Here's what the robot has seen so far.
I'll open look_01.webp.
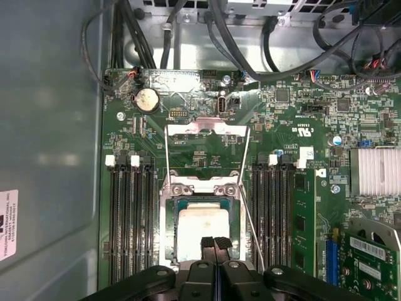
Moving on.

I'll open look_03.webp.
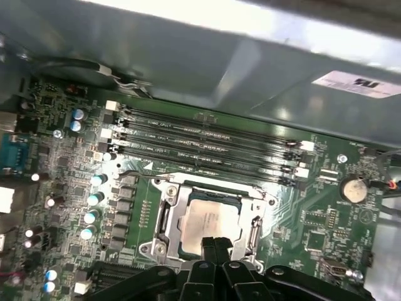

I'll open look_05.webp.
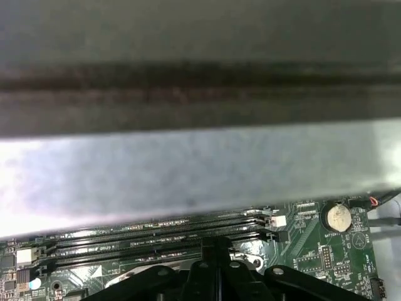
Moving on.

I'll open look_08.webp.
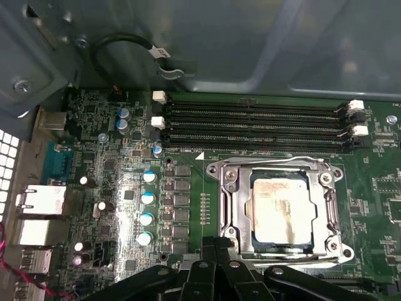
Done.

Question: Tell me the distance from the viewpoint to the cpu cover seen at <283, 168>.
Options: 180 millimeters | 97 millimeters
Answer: 180 millimeters

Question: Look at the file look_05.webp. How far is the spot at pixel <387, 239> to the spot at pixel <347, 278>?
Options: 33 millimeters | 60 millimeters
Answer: 60 millimeters

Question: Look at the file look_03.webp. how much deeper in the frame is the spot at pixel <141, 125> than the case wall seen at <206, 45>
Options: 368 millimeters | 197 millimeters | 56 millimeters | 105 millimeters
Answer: 105 millimeters

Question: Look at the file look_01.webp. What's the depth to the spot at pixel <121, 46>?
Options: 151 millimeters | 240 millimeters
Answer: 240 millimeters

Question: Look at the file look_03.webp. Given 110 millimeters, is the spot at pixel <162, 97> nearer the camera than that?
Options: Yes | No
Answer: No

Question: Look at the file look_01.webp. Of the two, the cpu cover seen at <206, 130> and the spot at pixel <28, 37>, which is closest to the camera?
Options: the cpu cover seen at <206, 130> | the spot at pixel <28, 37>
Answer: the spot at pixel <28, 37>

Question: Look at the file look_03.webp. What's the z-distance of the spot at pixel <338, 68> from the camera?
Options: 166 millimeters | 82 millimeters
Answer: 82 millimeters

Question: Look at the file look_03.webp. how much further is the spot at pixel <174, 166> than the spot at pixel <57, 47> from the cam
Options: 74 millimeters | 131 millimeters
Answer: 74 millimeters

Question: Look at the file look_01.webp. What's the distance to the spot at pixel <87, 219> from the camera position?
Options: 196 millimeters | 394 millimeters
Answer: 196 millimeters

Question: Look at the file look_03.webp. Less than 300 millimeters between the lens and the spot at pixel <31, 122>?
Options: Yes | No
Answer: Yes

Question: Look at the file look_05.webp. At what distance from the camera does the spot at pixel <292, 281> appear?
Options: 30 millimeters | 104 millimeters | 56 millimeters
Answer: 104 millimeters

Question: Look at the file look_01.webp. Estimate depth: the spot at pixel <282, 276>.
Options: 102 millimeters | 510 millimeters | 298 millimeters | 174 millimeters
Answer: 102 millimeters

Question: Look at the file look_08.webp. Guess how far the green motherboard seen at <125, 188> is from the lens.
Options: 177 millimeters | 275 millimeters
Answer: 177 millimeters

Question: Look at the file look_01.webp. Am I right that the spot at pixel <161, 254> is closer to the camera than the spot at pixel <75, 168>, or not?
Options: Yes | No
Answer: No

